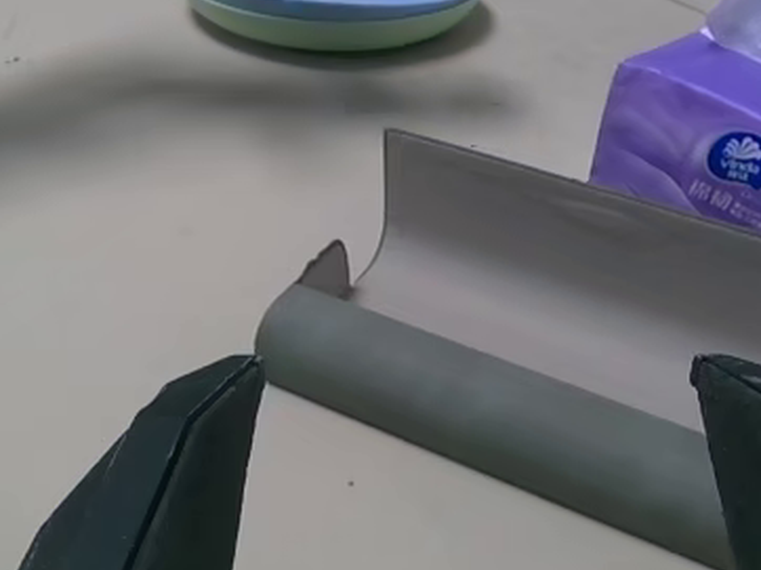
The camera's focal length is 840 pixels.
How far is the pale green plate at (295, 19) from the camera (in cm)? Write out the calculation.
Physical size ≈ 14.4 cm
Edges: (201, 15), (453, 26)
Apparent size = √((453 - 201)² + (26 - 15)²) = 252 px
Distance = focal length · physical size / apparent size = 840 · 14.4 / 252 = 48.0 cm
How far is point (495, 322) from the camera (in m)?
0.291
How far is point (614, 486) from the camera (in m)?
0.220
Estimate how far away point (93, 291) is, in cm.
28.6
